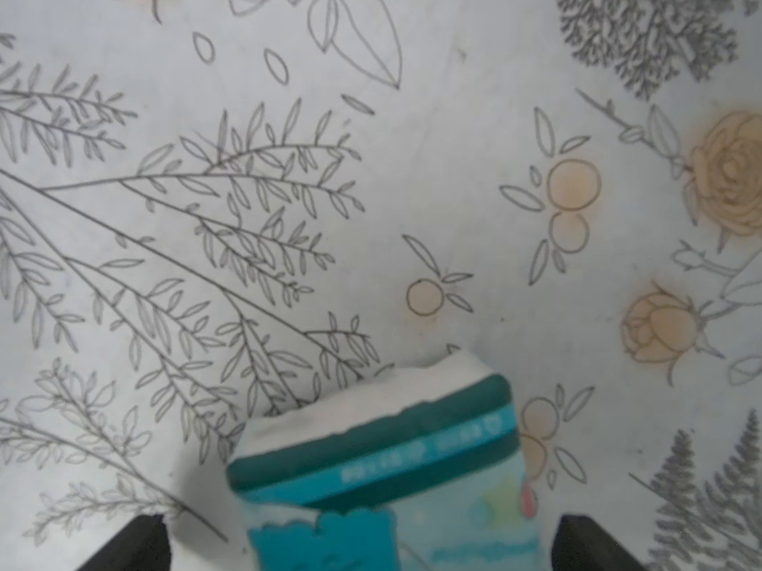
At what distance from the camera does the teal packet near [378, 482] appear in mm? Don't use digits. Seventy-nine millimetres
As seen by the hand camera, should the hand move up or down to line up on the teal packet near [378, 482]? Up
